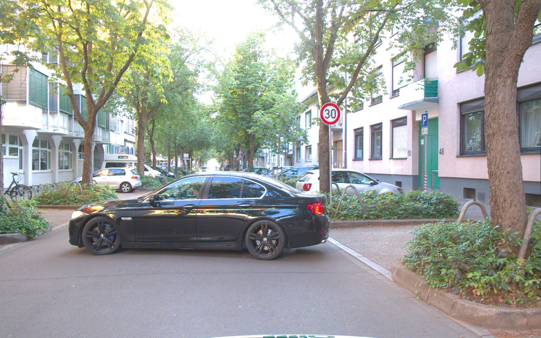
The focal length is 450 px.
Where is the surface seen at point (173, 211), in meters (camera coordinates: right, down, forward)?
(-1.74, 0.74, 7.86)

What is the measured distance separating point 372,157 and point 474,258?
72.6 ft

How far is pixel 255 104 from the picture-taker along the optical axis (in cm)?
3538

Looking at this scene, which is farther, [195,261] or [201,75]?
[201,75]

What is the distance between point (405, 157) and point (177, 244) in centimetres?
1629

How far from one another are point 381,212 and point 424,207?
118 centimetres

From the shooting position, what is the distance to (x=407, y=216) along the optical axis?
40.8 ft

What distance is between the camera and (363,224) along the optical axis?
38.6 feet

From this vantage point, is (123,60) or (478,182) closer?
(478,182)

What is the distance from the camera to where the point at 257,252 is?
25.0 ft

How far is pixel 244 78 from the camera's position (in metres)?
36.3

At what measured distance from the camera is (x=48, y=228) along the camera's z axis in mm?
11070

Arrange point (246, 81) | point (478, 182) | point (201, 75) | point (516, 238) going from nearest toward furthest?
point (516, 238)
point (478, 182)
point (201, 75)
point (246, 81)

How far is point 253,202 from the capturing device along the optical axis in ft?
25.6

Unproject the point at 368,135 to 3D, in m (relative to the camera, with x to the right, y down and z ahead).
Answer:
(5.59, -1.73, 27.14)

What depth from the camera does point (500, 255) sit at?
4.88 meters

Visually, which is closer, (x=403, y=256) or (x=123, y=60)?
(x=403, y=256)

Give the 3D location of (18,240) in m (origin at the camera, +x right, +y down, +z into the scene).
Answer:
(-5.41, 1.50, 9.58)

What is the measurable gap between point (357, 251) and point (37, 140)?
26102 mm

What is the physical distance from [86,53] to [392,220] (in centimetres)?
1172

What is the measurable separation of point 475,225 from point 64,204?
598 inches

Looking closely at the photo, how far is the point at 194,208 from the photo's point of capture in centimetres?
784

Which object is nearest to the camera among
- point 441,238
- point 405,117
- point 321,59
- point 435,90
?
point 441,238
